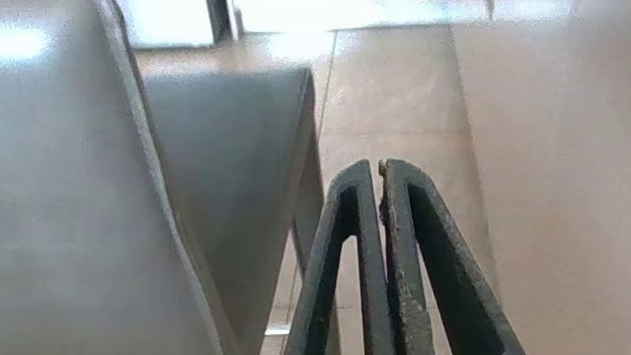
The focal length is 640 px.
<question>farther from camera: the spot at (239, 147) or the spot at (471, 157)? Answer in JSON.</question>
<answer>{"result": "spot at (471, 157)"}</answer>
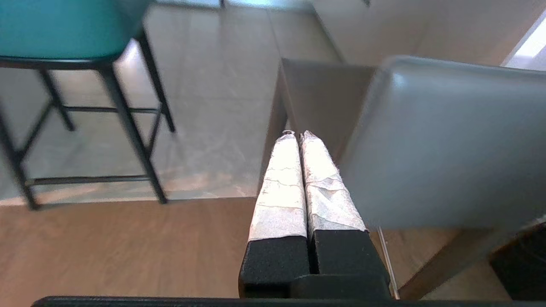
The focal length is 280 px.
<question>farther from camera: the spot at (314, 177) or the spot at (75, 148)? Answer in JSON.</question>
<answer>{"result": "spot at (75, 148)"}</answer>
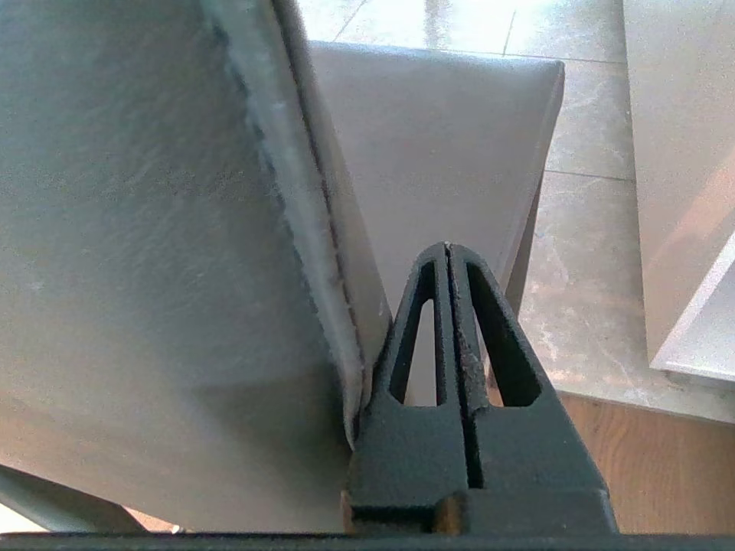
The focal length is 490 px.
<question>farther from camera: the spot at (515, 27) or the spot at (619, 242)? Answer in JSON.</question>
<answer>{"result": "spot at (515, 27)"}</answer>
